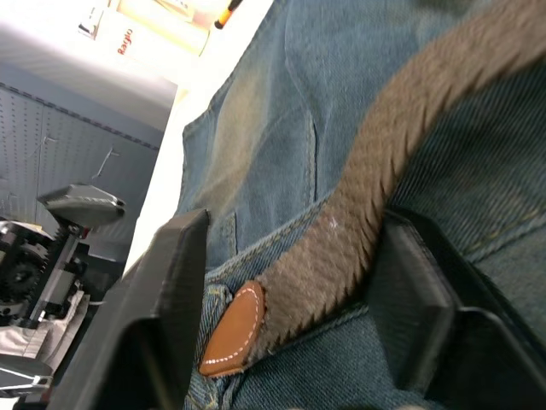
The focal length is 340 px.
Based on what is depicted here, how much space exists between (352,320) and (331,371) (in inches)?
0.64

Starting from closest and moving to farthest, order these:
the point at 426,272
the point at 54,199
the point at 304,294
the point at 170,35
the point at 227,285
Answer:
the point at 426,272, the point at 304,294, the point at 227,285, the point at 54,199, the point at 170,35

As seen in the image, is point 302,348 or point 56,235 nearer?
point 302,348

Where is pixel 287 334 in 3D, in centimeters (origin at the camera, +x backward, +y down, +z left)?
(-9.8, 3.9, -0.5)

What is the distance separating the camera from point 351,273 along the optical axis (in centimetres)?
8.0

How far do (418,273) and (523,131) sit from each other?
0.04 m

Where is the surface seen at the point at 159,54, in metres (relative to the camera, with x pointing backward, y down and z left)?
(-0.695, -0.308, 0.232)

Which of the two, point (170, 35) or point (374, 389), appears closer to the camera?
point (374, 389)

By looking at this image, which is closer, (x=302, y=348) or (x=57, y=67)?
(x=302, y=348)

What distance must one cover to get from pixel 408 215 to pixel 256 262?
67mm

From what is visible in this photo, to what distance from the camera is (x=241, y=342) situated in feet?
0.36

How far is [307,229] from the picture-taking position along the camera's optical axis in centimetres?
9.9

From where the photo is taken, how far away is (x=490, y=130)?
78mm

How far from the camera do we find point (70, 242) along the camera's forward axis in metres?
0.22

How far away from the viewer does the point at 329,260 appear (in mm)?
87

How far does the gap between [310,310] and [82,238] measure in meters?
0.18

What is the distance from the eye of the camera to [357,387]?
3.48 inches

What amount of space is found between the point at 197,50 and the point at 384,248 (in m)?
0.74

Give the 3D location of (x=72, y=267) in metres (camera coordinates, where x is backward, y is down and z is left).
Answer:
(-0.222, 0.044, 0.132)

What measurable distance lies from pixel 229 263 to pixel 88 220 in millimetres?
111

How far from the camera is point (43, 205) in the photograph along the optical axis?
7.88 inches

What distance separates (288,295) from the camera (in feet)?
0.33

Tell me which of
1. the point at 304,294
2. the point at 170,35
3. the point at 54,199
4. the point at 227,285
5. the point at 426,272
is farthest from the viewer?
the point at 170,35
